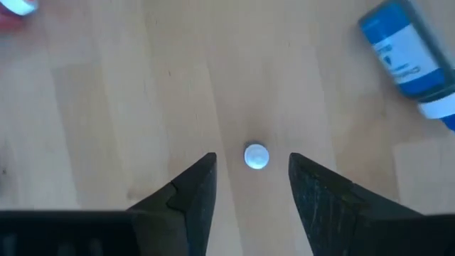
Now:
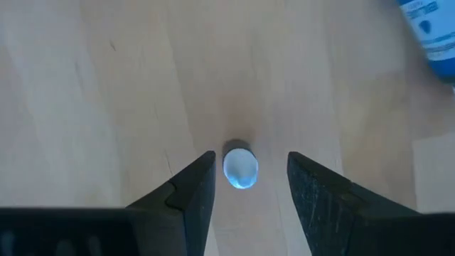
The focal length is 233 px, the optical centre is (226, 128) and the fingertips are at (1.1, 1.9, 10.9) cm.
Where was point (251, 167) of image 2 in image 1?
[264, 154]
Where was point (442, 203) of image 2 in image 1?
[421, 197]
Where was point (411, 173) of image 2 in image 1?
[392, 170]
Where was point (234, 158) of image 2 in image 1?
[252, 148]
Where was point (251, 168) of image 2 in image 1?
[264, 155]
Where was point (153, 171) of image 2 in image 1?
[191, 160]
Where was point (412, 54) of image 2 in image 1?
[384, 80]
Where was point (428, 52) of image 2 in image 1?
[394, 78]
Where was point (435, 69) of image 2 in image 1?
[401, 89]
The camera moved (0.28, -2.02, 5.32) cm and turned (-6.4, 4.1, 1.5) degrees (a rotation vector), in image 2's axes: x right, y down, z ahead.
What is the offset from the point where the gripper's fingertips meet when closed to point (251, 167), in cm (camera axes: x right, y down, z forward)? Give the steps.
Match in image 1: (264, 154)
Lens distortion: small
Corrected for the turn = (264, 154) rotated by (6.4, -4.1, -1.5) degrees = (247, 127)
Shift in y = 127 - 167 = -40 px
Pixels from centre = 127 - 128 = -1 px
Depth = (focal length * move down - pixels from centre * move ahead) / shift = (233 * (-2.02) - (-1) * 5.32) / (-40) = (-470.66 - (-5.32)) / (-40) = -465.34 / (-40) = 11.6 cm
Right of the camera = (x - centre x) * depth / focal length = (251 - 226) * 11.6 / 233 = 1.2 cm
Down from the camera = (y - centre y) * depth / focal length = (167 - 128) * 11.6 / 233 = 1.9 cm
Offset = (right, down, depth) - fingertips = (1.2, 1.9, 11.6) - (1.1, 1.9, 10.9) = (0.1, 0.0, 0.7) cm
Would the fingertips close on that exact spot? maybe
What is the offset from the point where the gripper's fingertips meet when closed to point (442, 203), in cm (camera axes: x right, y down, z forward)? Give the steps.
Match in image 1: (421, 197)
Lens distortion: small
Corrected for the turn = (421, 197) rotated by (6.4, -4.1, -1.5) degrees = (391, 162)
Shift in x = 391 - 442 = -51 px
Pixels from centre = 391 - 226 = 165 px
Depth = (focal length * move right - pixels from centre * move ahead) / shift = (233 * 0.28 - 165 * 5.32) / (-51) = (65.24 - 877.8) / (-51) = -812.56 / (-51) = 15.9 cm
Right of the camera ~ 15.0 cm
Down from the camera ~ 5.2 cm
Offset = (right, down, depth) - fingertips = (15.0, 5.2, 15.9) - (1.1, 1.9, 10.9) = (13.9, 3.3, 5.0) cm
Would the fingertips close on that exact spot? no
